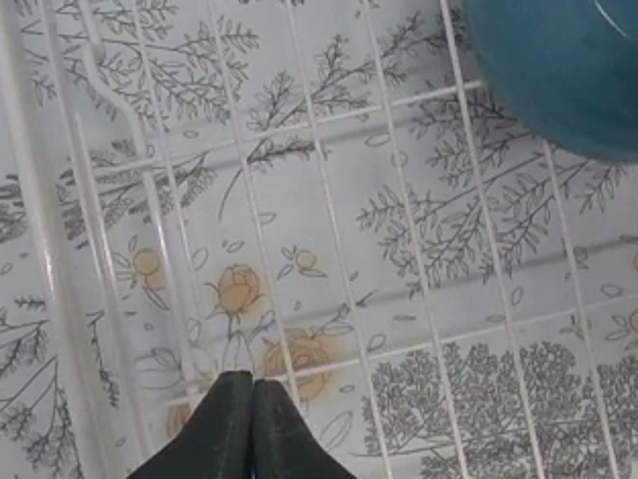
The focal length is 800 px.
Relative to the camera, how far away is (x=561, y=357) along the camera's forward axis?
0.330m

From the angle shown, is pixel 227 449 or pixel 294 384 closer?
pixel 227 449

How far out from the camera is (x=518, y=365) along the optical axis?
32.7 cm

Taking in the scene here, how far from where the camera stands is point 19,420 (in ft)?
1.034

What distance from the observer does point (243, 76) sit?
32.5cm

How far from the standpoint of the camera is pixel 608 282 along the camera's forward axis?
33.2cm

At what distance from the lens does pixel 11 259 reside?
0.317 meters

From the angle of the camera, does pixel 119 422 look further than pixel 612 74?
Yes

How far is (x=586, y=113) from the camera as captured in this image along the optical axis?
26.0 centimetres

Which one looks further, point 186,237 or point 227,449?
point 186,237

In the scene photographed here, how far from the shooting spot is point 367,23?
12.93 inches

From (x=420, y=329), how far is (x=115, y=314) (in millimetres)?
124

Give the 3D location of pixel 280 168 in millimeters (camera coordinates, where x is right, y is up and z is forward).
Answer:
(-16, 28, 325)

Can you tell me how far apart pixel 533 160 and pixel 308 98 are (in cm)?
9.3

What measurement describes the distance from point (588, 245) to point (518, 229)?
29 millimetres

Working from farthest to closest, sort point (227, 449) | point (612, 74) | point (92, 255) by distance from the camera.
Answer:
point (92, 255) > point (612, 74) > point (227, 449)

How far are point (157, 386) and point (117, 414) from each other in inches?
0.81

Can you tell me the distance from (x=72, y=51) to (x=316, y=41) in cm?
9.8

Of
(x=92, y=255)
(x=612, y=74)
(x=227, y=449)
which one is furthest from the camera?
(x=92, y=255)

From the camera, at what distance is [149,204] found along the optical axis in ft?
1.052

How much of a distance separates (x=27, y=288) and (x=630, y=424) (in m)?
0.252

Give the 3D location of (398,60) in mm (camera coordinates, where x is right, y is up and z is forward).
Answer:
(31, 71, 329)

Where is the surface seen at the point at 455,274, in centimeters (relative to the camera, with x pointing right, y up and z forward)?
(5.5, -1.4, 32.8)
